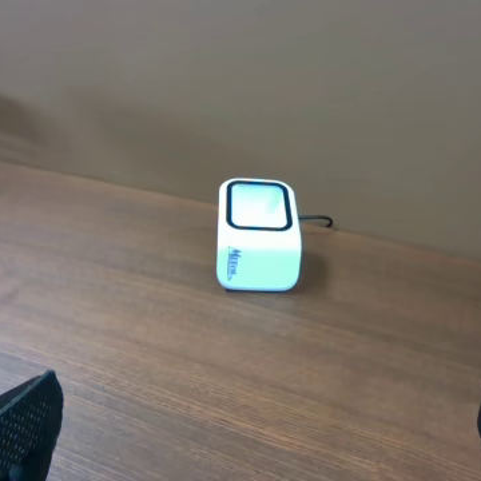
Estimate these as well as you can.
lateral correction for the white barcode scanner	Left.
TCP to the white barcode scanner along tool axis	33.4 cm.
